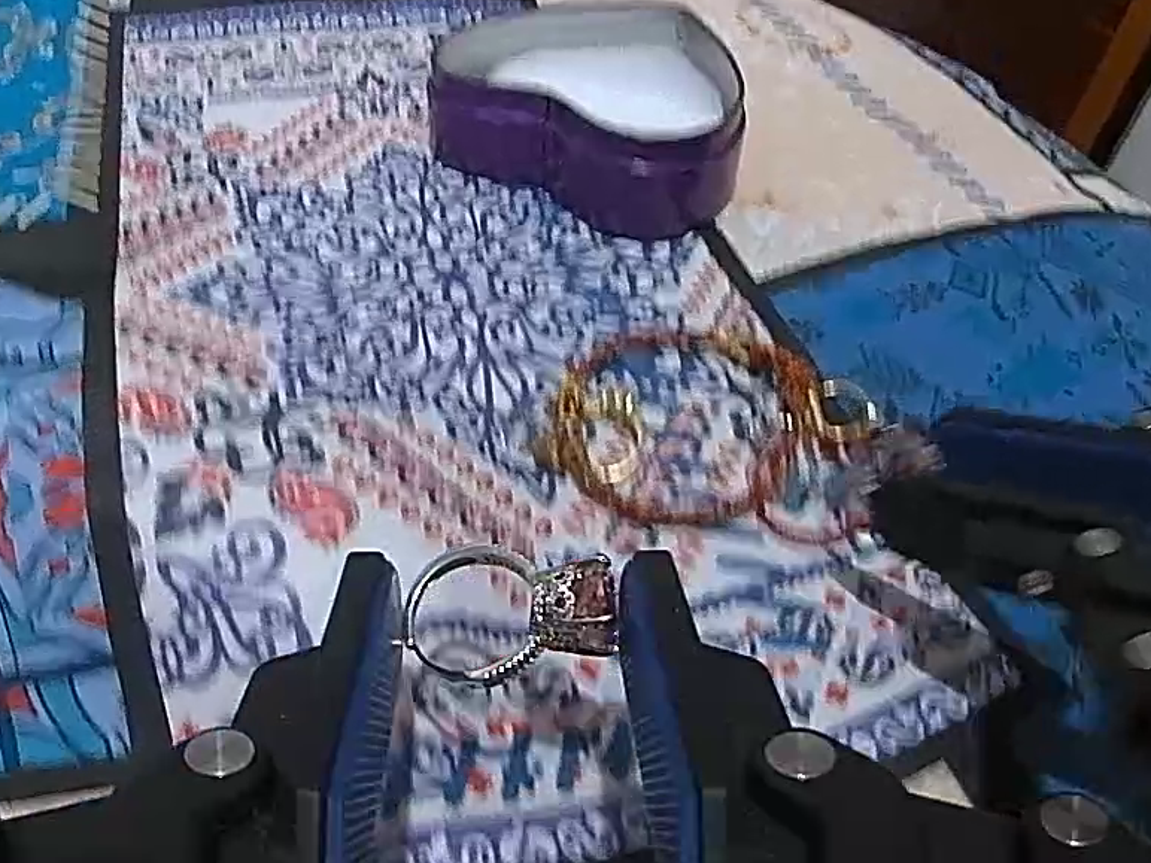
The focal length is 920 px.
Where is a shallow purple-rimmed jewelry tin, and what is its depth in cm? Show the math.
Location: (631, 187)
Edges: (431, 122), (744, 122)
Apparent size = 744 − 431 = 313 px
Actual size ≈ 9.4 cm
Distance from the camera = focal length × actual size / apparent size = 920 × 9.4 / 313 = 27.6 cm
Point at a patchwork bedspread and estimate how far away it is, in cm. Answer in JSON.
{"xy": [51, 295], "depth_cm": 19.7}
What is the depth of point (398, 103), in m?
0.311
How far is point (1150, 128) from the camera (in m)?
1.046
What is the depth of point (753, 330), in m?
0.237
